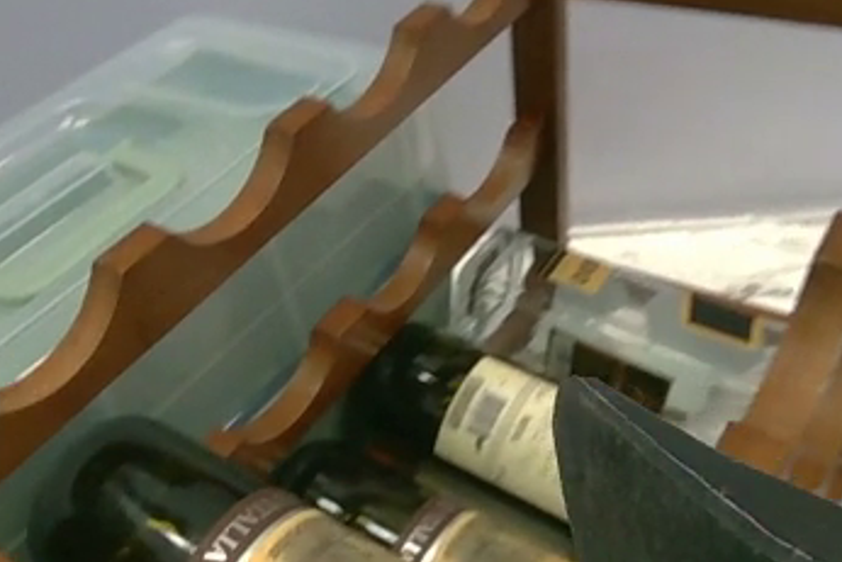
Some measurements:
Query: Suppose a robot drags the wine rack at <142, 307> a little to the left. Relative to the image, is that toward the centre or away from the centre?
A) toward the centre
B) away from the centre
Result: B)
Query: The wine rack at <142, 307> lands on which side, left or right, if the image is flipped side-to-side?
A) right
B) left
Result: A)
